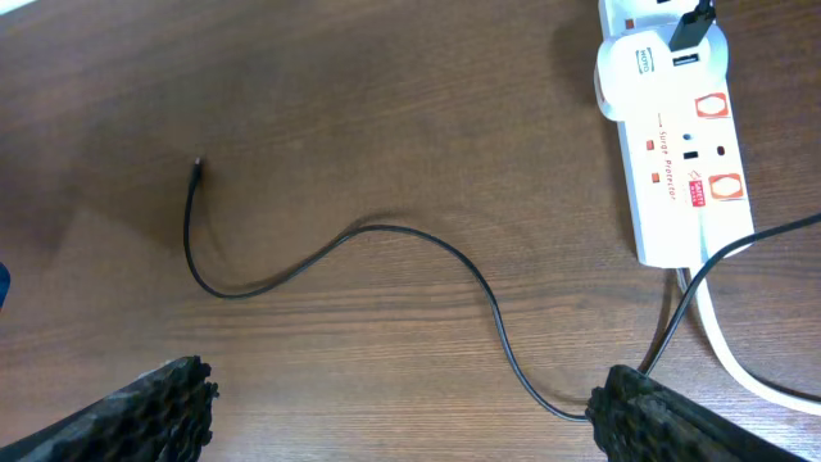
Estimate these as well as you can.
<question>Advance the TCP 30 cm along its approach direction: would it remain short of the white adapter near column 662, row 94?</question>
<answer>no</answer>
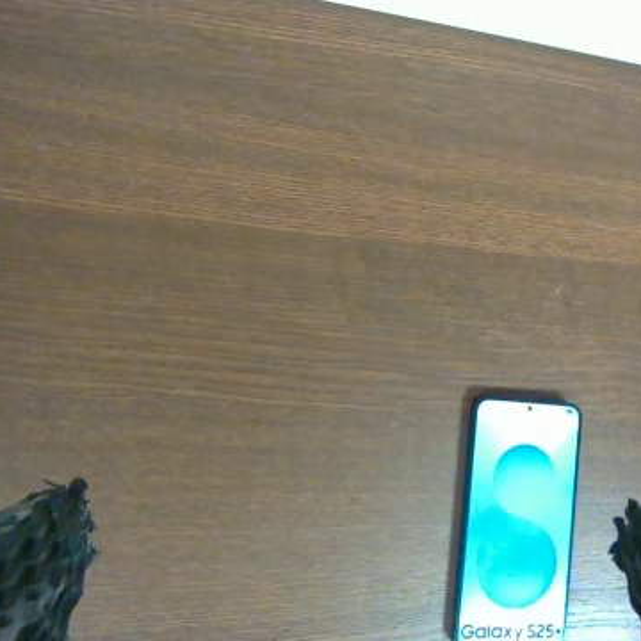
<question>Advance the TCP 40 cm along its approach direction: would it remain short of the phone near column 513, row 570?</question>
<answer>no</answer>
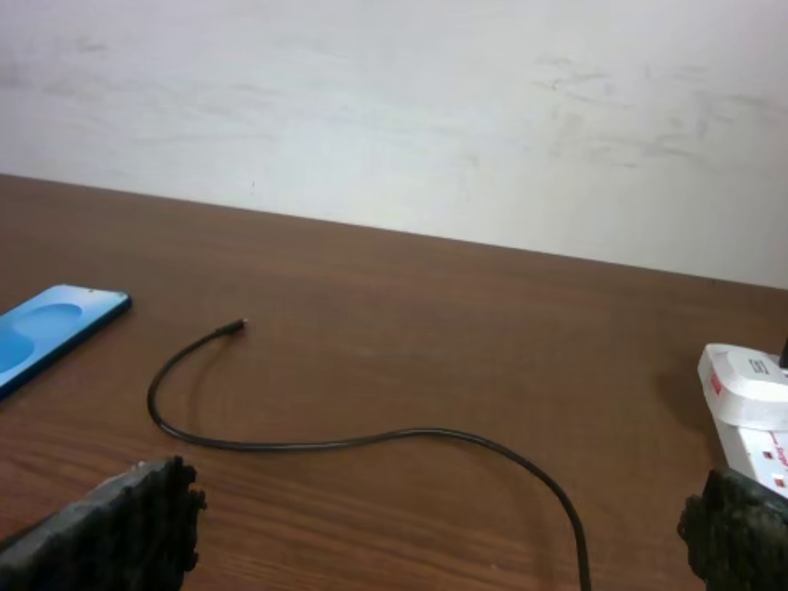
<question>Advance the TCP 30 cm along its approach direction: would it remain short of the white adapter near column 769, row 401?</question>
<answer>no</answer>
